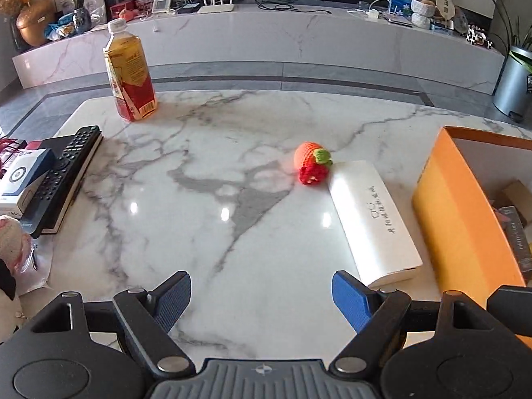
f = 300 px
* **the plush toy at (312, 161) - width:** 45 mm
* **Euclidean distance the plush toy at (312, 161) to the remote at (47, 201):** 343 mm
